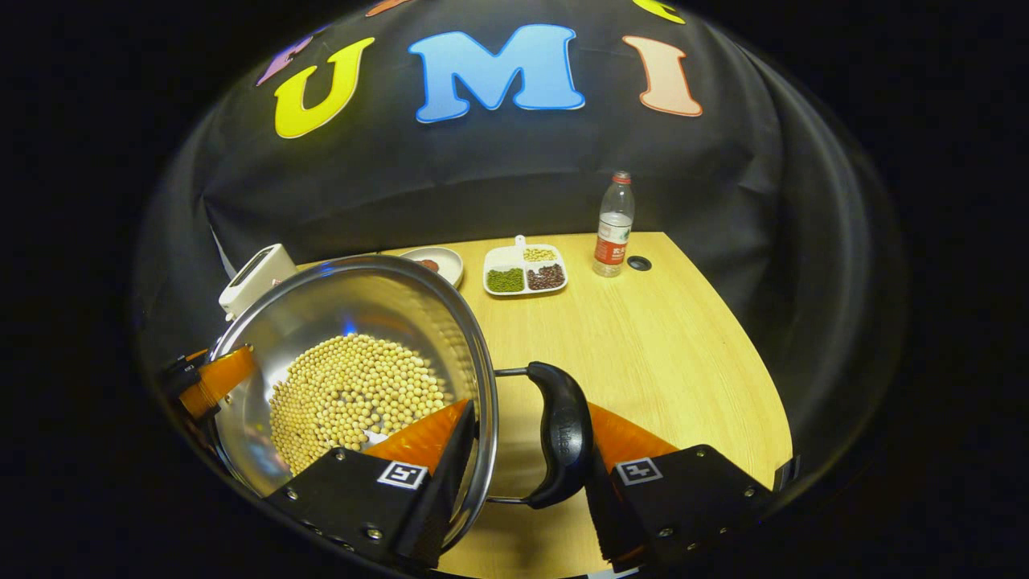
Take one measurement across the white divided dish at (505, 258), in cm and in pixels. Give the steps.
Actual size ≈ 16.2 cm
Edge pixels: (483, 267), (563, 261)
Size in the image = sqrt((563 - 483)^2 + (267 - 261)^2) = 80 px
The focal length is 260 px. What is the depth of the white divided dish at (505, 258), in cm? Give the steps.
Distance = focal length * actual size / size in the image = 260 * 16.2 / 80 = 52.6 cm
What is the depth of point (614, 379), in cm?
31.8
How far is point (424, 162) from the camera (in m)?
0.463
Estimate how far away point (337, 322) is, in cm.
20.0
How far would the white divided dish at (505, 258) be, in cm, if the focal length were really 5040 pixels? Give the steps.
Distance = focal length * actual size / size in the image = 5040 * 16.2 / 80 = 1020.6 cm
